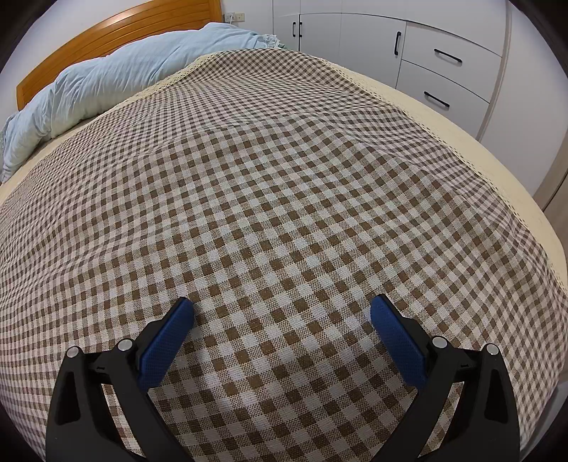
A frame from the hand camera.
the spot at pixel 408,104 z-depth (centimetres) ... 28.1
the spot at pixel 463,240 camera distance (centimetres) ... 12.0
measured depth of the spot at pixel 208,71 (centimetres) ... 39.9
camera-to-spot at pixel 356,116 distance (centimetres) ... 21.7
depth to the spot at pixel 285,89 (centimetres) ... 28.1
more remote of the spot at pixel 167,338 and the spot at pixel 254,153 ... spot at pixel 254,153
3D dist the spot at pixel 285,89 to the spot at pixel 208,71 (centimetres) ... 28.0
